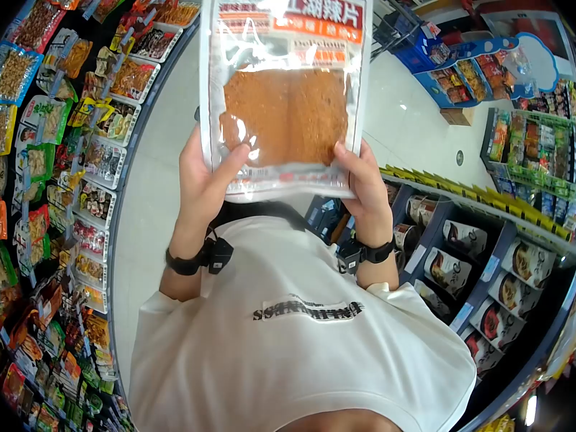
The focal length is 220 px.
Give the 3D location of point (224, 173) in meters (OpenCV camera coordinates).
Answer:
(-0.068, -0.045, 0.228)

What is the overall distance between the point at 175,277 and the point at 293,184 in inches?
8.80

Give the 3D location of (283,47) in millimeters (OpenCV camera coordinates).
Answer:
(-5, -177, 183)

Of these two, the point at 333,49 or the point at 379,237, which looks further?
the point at 379,237

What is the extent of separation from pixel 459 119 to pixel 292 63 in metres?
2.347

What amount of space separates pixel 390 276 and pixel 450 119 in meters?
2.283

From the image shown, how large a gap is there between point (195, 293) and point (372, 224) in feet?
1.024

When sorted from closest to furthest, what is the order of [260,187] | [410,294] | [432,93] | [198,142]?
[198,142], [260,187], [410,294], [432,93]

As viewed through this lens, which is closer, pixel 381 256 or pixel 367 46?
pixel 367 46

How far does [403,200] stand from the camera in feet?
3.011

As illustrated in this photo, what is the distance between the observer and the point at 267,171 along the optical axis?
0.251 meters

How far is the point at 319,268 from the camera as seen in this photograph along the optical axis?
12.30 inches

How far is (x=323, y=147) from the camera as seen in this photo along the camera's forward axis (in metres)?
0.250

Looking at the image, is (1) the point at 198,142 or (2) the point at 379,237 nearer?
(1) the point at 198,142

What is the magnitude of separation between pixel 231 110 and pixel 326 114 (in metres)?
0.106

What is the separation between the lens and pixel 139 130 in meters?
0.996

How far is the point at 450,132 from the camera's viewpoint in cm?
180.0

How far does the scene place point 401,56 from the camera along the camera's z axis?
1.381 meters

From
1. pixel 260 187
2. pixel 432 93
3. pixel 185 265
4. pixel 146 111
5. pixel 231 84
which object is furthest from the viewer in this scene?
pixel 432 93

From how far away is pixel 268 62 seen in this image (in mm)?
187

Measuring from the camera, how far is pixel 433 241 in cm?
71.0

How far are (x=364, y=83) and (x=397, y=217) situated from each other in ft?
2.798

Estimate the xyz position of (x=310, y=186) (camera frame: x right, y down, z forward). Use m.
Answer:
(0.029, -0.037, 0.277)
